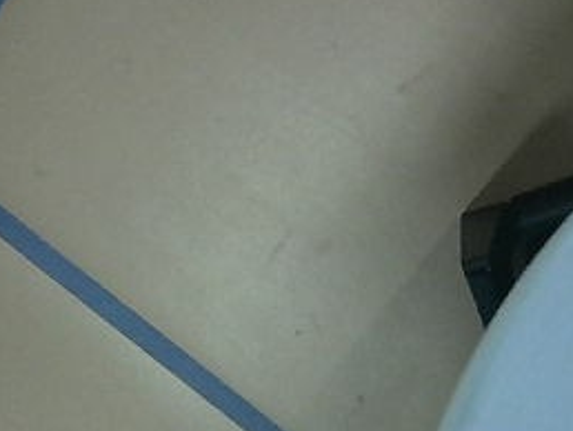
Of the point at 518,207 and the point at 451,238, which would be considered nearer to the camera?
the point at 518,207

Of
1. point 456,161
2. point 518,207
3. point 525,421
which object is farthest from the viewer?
point 456,161

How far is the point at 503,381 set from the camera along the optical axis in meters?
0.173

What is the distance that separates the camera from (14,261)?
394mm

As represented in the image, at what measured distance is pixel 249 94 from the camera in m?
0.367

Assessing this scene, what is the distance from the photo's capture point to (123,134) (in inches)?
14.86

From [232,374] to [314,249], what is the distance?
0.193 ft

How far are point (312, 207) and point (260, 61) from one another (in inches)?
2.12

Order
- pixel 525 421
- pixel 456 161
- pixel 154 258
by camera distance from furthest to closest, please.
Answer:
pixel 154 258
pixel 456 161
pixel 525 421

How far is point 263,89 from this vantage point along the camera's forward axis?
0.366 meters

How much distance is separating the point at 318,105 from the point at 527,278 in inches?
7.94

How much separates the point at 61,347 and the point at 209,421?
0.064 metres

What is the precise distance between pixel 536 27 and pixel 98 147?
0.522 ft

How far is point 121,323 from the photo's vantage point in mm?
392

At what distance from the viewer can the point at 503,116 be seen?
353mm

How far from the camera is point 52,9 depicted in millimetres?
373

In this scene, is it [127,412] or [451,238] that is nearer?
[451,238]

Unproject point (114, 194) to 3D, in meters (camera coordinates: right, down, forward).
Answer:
(-0.063, -0.007, 0.382)

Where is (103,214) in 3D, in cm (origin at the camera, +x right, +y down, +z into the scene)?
(-6.8, 0.0, 38.5)

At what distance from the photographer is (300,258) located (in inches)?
14.76

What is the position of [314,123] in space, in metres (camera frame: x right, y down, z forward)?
(0.010, -0.032, 0.365)

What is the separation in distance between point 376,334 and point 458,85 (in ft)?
0.308

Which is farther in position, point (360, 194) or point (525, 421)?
point (360, 194)
